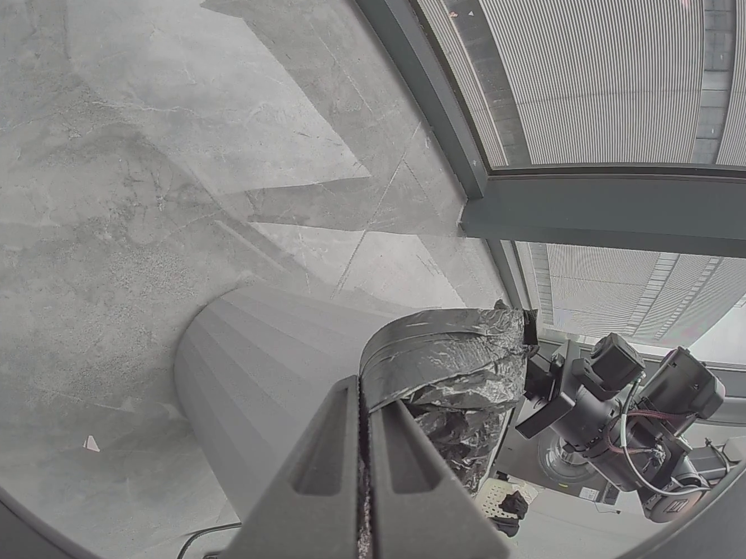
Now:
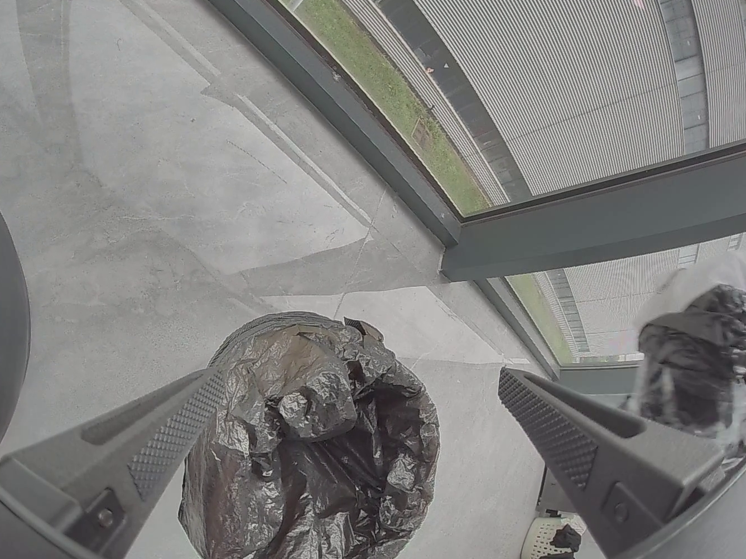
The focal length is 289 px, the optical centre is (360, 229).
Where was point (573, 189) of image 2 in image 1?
[617, 165]
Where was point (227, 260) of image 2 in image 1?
[231, 175]
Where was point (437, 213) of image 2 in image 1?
[469, 159]
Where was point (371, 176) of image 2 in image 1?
[408, 101]
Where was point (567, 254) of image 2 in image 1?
[600, 232]
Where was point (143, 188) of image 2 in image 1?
[125, 65]
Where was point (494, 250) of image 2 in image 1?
[523, 211]
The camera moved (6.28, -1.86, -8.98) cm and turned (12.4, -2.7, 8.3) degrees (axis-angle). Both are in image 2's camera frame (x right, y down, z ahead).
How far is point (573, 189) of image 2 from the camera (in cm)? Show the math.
Same point in image 1: (617, 165)
Lens distortion: too large to triangulate
Depth ≈ 57.7 cm
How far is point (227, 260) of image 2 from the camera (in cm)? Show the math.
Same point in image 1: (231, 175)
Lens distortion: too large to triangulate
Depth ≈ 38.4 cm
